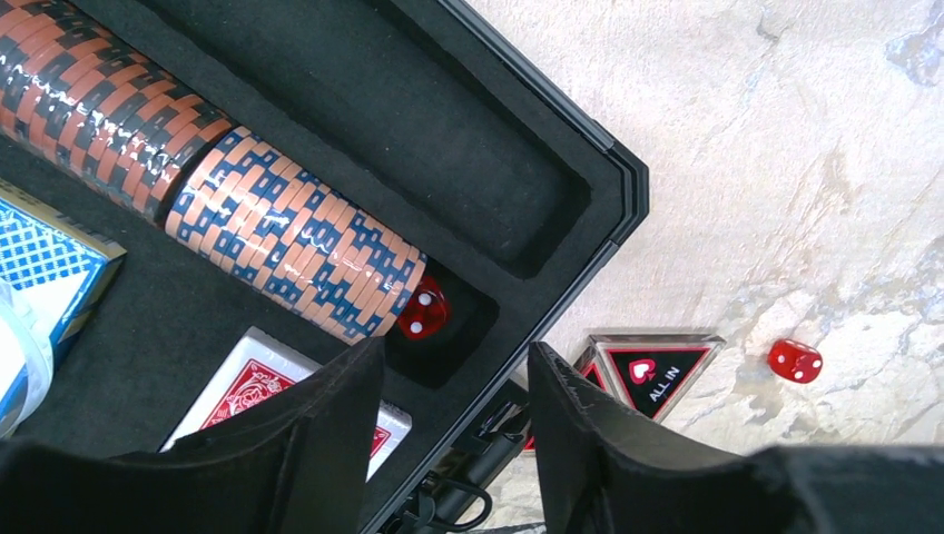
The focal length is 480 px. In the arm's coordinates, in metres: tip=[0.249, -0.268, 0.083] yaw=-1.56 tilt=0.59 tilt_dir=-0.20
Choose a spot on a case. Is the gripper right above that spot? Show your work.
Case: pixel (382, 86)
Going straight down, the gripper lands at: (446, 314)
Offset right in the picture: about -0.021 m
Offset up in the picture: about 0.079 m
Picture right, in the arm's axes = (cos(yaw), sin(yaw)) = (cos(-1.56), sin(-1.56)) = (0.011, -1.000)
Picture up, in the arm's axes = (-sin(yaw), cos(yaw)) = (1.000, 0.011)
Move = offset right * picture right + offset up * picture up = -0.021 * (0.011, -1.000) + 0.079 * (1.000, 0.011) = (0.079, 0.022) m
Target = tip + move = (0.249, -0.268) + (0.079, 0.022) = (0.328, -0.246) m
Distance to move = sqrt(0.079^2 + 0.022^2) = 0.082 m
Lined up (within 0.02 m)? 0.082 >= 0.02, so no
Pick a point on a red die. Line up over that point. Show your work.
Red die: pixel (795, 361)
Going straight down, the gripper lands at: (446, 314)
Offset right in the picture: about 0.183 m
Offset up in the picture: about -0.047 m
Picture right, in the arm's axes = (cos(yaw), sin(yaw)) = (cos(-1.56), sin(-1.56)) = (0.011, -1.000)
Picture up, in the arm's axes = (-sin(yaw), cos(yaw)) = (1.000, 0.011)
Move = offset right * picture right + offset up * picture up = 0.183 * (0.011, -1.000) + (-0.047) * (1.000, 0.011) = (-0.045, -0.184) m
Target = tip + move = (0.249, -0.268) + (-0.045, -0.184) = (0.204, -0.452) m
Distance to move = sqrt((-0.045)^2 + (-0.184)^2) = 0.189 m
Lined up to begin with (within 0.02 m)? 0.189 >= 0.02, so no
